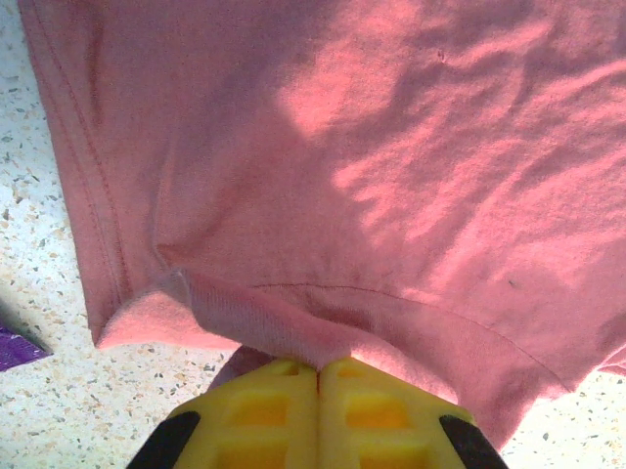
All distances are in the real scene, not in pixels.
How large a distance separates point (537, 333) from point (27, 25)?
25.6cm

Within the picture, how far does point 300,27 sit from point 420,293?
12.5 cm

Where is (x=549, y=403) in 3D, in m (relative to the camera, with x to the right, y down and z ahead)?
(0.127, 0.091, 0.202)

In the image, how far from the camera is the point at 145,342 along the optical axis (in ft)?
0.54

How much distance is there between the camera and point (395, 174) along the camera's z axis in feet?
0.54

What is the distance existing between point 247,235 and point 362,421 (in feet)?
0.35

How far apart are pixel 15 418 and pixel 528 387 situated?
249 millimetres

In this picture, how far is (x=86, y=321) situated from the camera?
0.17 meters

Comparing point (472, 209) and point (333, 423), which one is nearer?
point (333, 423)

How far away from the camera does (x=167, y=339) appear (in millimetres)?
162

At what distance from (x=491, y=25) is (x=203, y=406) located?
6.61 inches

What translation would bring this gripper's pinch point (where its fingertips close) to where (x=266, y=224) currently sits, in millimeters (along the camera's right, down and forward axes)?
(-21, -38, 72)

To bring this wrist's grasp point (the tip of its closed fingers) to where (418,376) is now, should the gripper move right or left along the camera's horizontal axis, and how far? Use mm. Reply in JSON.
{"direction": "right", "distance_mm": 41}

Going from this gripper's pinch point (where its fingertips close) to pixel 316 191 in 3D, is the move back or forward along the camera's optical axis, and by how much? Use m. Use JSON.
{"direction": "forward", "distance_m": 0.070}

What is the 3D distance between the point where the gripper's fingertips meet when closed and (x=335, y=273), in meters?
0.08

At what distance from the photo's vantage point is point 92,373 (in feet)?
0.58

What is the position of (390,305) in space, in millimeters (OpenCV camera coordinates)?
(36, 33, 178)

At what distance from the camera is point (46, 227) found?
6.25 inches

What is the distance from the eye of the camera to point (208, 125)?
153 mm

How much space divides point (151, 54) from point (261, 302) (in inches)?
4.32

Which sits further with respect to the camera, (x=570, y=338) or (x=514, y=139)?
(x=570, y=338)

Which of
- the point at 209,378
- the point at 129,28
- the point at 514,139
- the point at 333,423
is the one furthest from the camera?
the point at 209,378

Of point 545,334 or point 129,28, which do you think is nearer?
point 129,28

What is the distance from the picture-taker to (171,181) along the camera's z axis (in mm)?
158

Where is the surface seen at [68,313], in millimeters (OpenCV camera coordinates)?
(-110, 36, 170)

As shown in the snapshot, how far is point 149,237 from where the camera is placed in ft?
0.54

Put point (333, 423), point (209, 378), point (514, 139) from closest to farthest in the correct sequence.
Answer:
point (333, 423) → point (514, 139) → point (209, 378)
